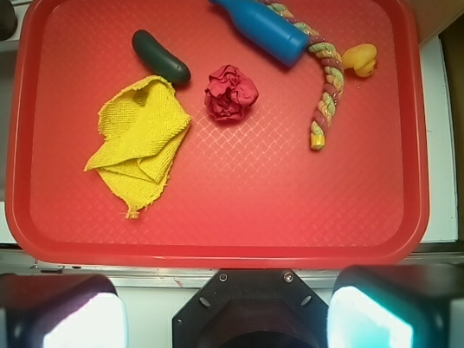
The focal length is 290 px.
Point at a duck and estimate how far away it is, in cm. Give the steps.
Pixel: (360, 60)
Opposite edges: (342, 60), (375, 60)
Apparent span = 375 − 342 = 33 px
True span ≈ 3.0 cm
Distance = focal length × true span / apparent span = 290 × 3.0 / 33 = 26.4 cm
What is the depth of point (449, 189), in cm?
26.5
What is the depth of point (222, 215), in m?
0.263
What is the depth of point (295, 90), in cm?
27.1
